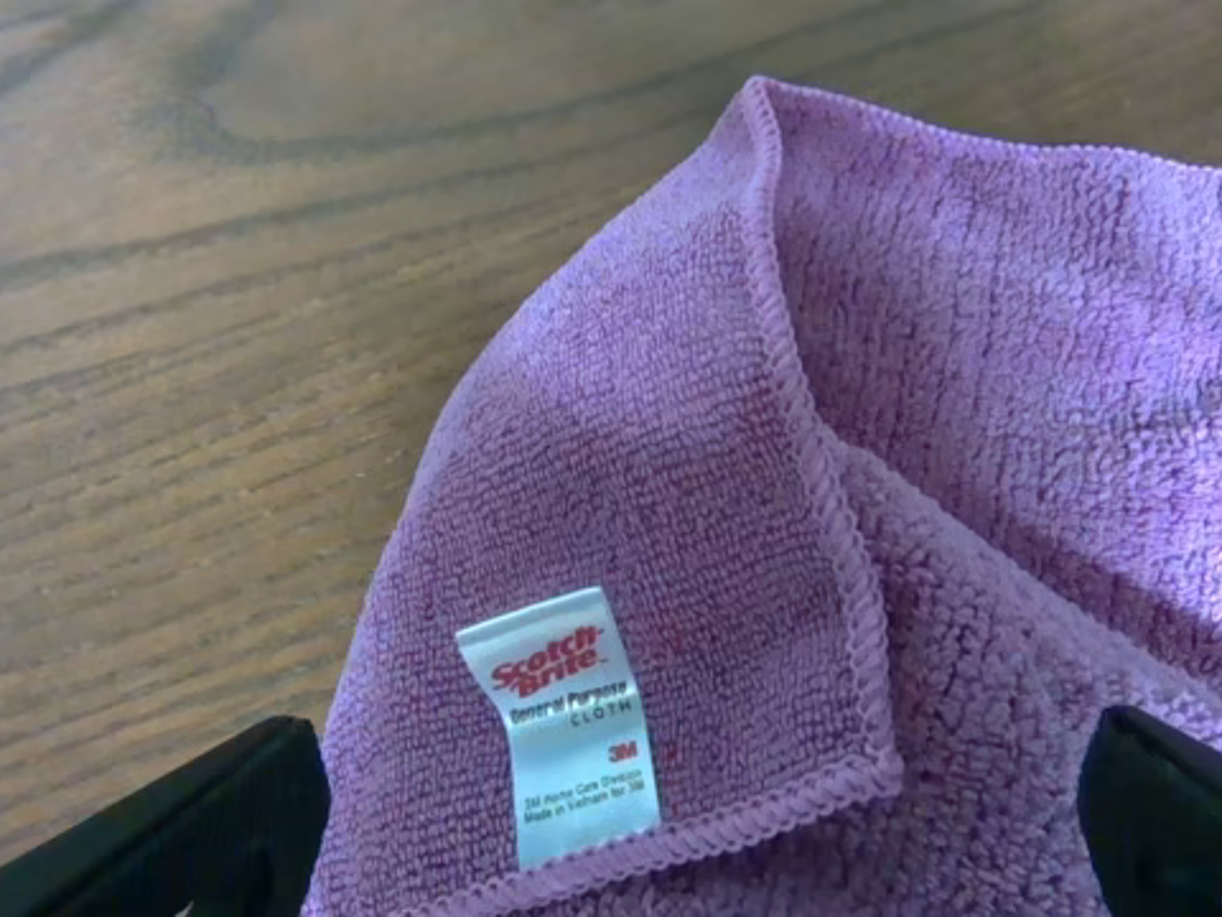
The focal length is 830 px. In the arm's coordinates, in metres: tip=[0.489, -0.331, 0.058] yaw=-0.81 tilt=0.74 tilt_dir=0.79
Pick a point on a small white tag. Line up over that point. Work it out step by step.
Small white tag: at (543, 653)
Where the gripper would land: (683, 747)
Offset right in the image ≈ -0.019 m
Offset up in the image ≈ 0.012 m
Image right, in the arm's axes = (cos(yaw), sin(yaw)) = (cos(-0.81), sin(-0.81)) = (0.689, -0.724)
Image up, in the arm's axes = (-sin(yaw), cos(yaw)) = (0.724, 0.689)
Move = offset right × image right + offset up × image up = -0.019 × (0.689, -0.724) + 0.012 × (0.724, 0.689) = (-0.004, 0.022) m
New position = tip + move = (0.489, -0.331) + (-0.004, 0.022) = (0.485, -0.309) m
Length of the move = √((-0.004)² + 0.022²) = 0.022 m
Lined up before the move (within 0.02 m)? 0.022 ≥ 0.02, so no
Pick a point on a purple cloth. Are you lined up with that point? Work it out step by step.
Purple cloth: at (922, 411)
Where the gripper would land: (683, 747)
Offset right in the image ≈ 0.045 m
Offset up in the image ≈ 0.061 m
Image right, in the arm's axes = (cos(yaw), sin(yaw)) = (cos(-0.81), sin(-0.81)) = (0.689, -0.724)
Image up, in the arm's axes = (-sin(yaw), cos(yaw)) = (0.724, 0.689)
Move = offset right × image right + offset up × image up = 0.045 × (0.689, -0.724) + 0.061 × (0.724, 0.689) = (0.075, 0.009) m
New position = tip + move = (0.489, -0.331) + (0.075, 0.009) = (0.564, -0.322) m
Length of the move = √(0.075² + 0.009²) = 0.076 m
Lined up (within 0.02 m)? 0.076 ≥ 0.02, so no
